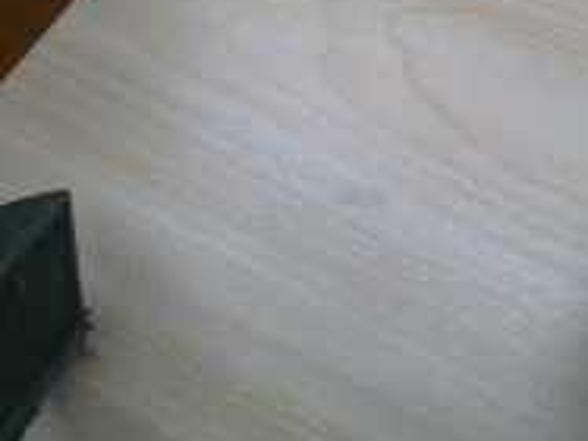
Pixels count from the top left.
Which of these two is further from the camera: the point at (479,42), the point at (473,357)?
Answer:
The point at (479,42).
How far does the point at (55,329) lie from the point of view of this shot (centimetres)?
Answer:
Around 8.0 centimetres.
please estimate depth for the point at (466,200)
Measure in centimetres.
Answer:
Around 11.0 centimetres.
